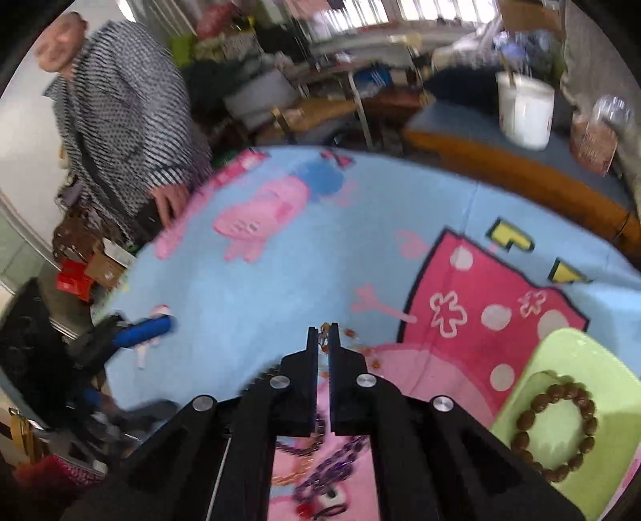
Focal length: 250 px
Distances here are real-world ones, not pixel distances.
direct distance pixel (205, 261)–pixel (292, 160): 25.7 centimetres
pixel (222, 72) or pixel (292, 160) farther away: Pixel (222, 72)
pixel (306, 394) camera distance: 7.3 centimetres
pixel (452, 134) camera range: 29.3 centimetres
